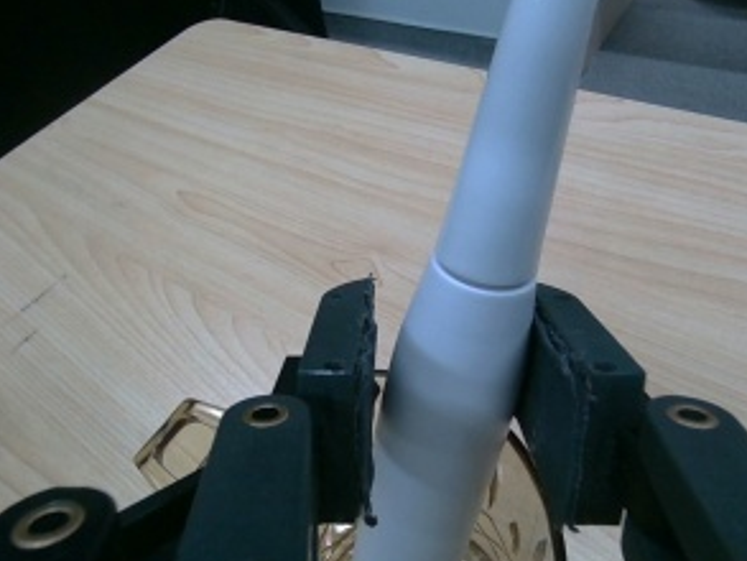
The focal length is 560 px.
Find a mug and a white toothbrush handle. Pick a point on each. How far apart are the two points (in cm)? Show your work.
Mug: at (192, 434), depth: about 23.5 cm
White toothbrush handle: at (483, 279), depth: about 8.0 cm
Difference across the image: about 11.8 cm
Depth difference = 23.5 - 8.0 = 15.5 cm
Total distance = sqrt(difference across the image^2 + depth difference^2) = sqrt(11.8^2 + 15.5^2) = 19.5 cm
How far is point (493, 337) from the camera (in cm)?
8.3
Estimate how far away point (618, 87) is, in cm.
128.8
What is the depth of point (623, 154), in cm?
30.4
